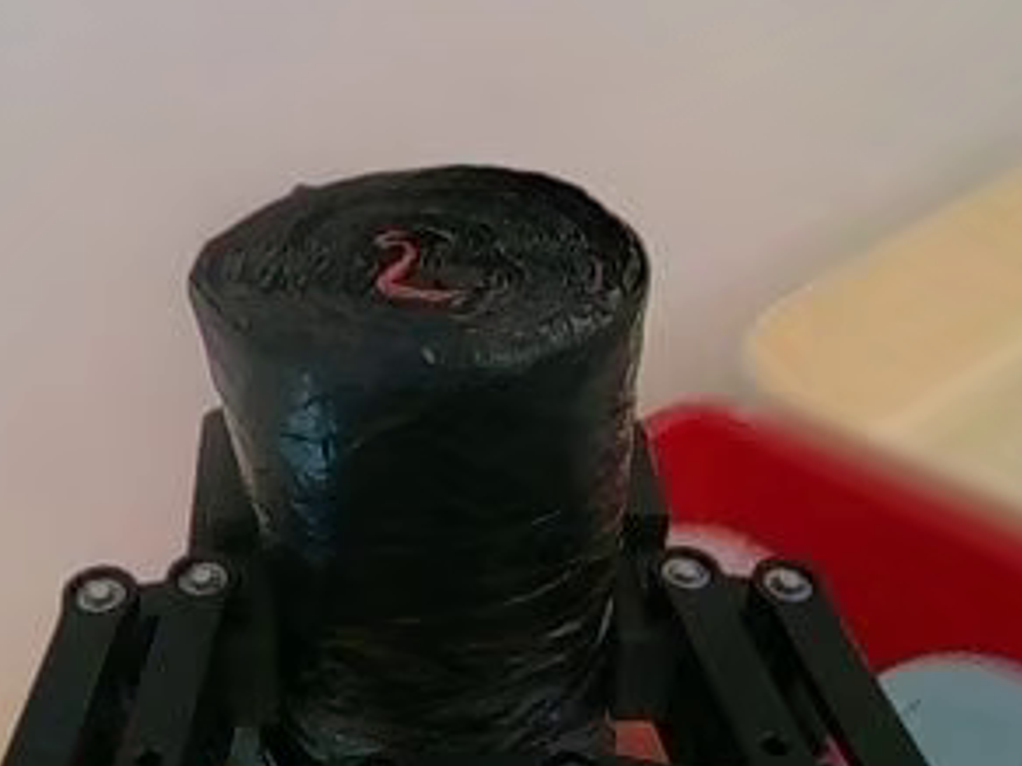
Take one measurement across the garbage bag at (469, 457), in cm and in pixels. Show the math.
Actual size: about 4.1 cm
Opposite edges: (242, 470), (630, 448)
Size in the image = sqrt((630 - 242)^2 + (470 - 448)^2) = 389 px
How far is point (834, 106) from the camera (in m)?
0.527
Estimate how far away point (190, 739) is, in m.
0.136
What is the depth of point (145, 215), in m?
0.387
